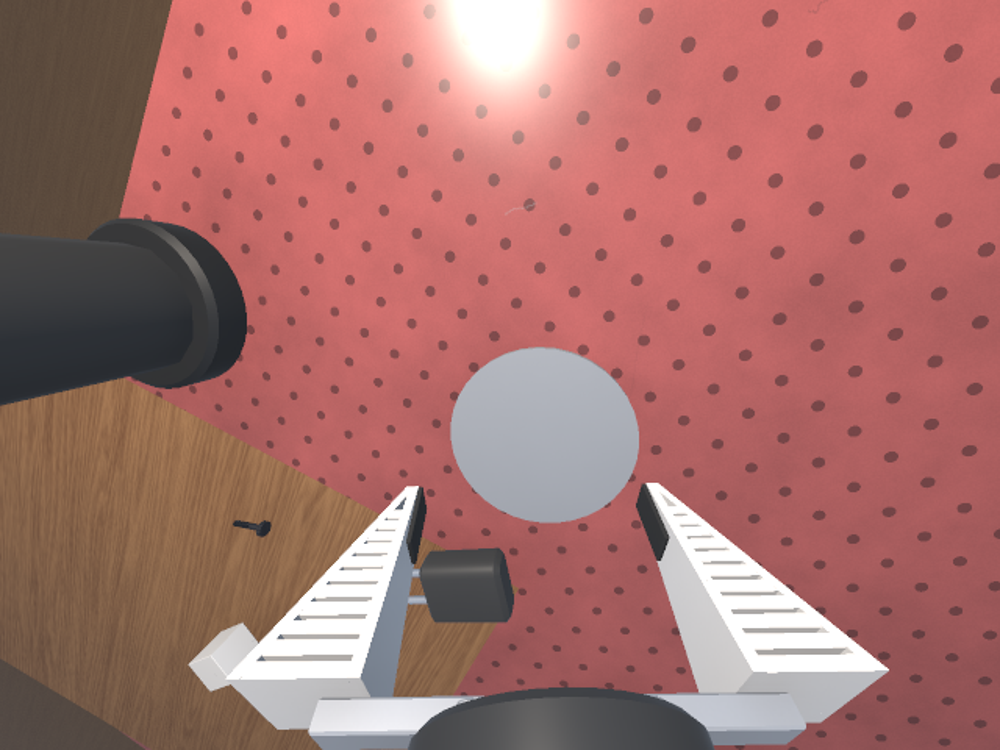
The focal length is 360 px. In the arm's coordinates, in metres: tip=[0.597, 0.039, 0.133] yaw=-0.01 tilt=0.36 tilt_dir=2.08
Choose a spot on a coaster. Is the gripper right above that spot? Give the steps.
Coaster: pixel (544, 435)
Going straight down, the gripper lands at: (543, 432)
Gap right in the picture: about 0.000 m
Gap up in the picture: about -0.002 m
Picture right, in the arm's axes = (cos(yaw), sin(yaw)) = (cos(-0.01), sin(-0.01)) = (1.000, -0.010)
Picture up, in the arm's axes = (-sin(yaw), cos(yaw)) = (0.010, 1.000)
Move = gap right * picture right + gap up * picture up = 0.000 * (1.000, -0.010) + (-0.002) * (0.010, 1.000) = (0.000, -0.002) m
New position = tip + move = (0.597, 0.039) + (0.000, -0.002) = (0.597, 0.037) m
Distance to move = sqrt(0.000^2 + (-0.002)^2) = 0.002 m
Lined up (within 0.02 m)? 0.002 < 0.02, so yes
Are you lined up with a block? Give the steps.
Block: pixel (222, 657)
Going straight down, the gripper lands at: (543, 432)
Gap right in the picture: about -0.216 m
Gap up in the picture: about -0.172 m
Picture right, in the arm's axes = (cos(yaw), sin(yaw)) = (cos(-0.01), sin(-0.01)) = (1.000, -0.010)
Picture up, in the arm's axes = (-sin(yaw), cos(yaw)) = (0.010, 1.000)
Move = gap right * picture right + gap up * picture up = -0.216 * (1.000, -0.010) + (-0.172) * (0.010, 1.000) = (-0.218, -0.170) m
New position = tip + move = (0.597, 0.039) + (-0.218, -0.170) = (0.379, -0.131) m
Distance to move = sqrt((-0.218)^2 + (-0.170)^2) = 0.276 m
Lined up (within 0.02 m)? 0.276 >= 0.02, so no
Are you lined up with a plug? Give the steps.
Plug: pixel (466, 586)
Going straight down, the gripper lands at: (543, 432)
Gap right in the picture: about -0.039 m
Gap up in the picture: about -0.085 m
Picture right, in the arm's axes = (cos(yaw), sin(yaw)) = (cos(-0.01), sin(-0.01)) = (1.000, -0.010)
Picture up, in the arm's axes = (-sin(yaw), cos(yaw)) = (0.010, 1.000)
Move = gap right * picture right + gap up * picture up = -0.039 * (1.000, -0.010) + (-0.085) * (0.010, 1.000) = (-0.040, -0.085) m
New position = tip + move = (0.597, 0.039) + (-0.040, -0.085) = (0.557, -0.046) m
Distance to move = sqrt((-0.040)^2 + (-0.085)^2) = 0.094 m
Lined up (within 0.02 m)? 0.094 >= 0.02, so no
